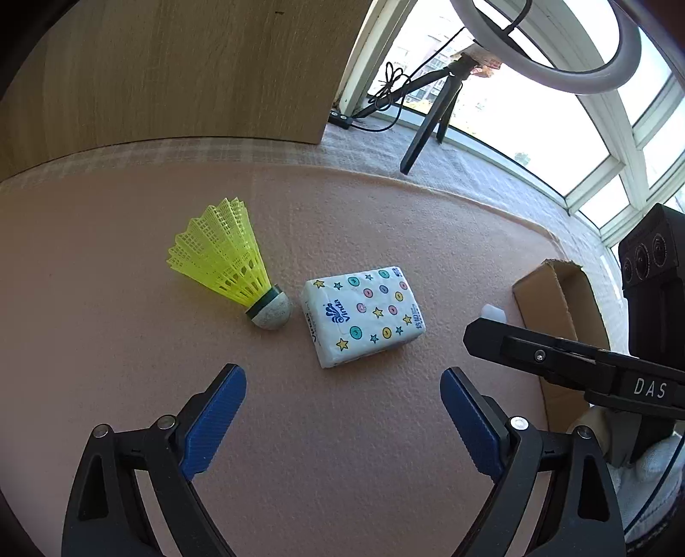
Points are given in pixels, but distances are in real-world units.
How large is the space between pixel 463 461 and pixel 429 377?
0.263ft

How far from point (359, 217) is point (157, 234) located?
0.18 meters

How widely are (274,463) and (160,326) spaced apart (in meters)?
0.11

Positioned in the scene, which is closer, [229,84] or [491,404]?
[491,404]

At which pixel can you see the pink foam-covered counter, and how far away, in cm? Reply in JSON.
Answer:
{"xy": [385, 471], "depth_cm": 14.6}

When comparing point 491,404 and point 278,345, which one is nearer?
point 491,404

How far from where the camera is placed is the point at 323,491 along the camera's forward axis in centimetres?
12.9

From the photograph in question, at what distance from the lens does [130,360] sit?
12.2cm

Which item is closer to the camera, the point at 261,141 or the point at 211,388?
the point at 211,388

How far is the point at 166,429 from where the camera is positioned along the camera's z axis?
6.0 centimetres

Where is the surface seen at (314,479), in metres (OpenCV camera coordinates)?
(-0.018, 0.114, 0.131)

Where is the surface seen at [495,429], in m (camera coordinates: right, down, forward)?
(0.046, 0.042, 0.063)

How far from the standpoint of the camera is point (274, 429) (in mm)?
139

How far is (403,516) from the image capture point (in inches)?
5.21

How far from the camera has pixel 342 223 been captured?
0.754 ft

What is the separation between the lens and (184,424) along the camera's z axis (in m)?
0.06

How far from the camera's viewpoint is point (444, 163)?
0.38 meters

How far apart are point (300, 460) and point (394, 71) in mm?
444
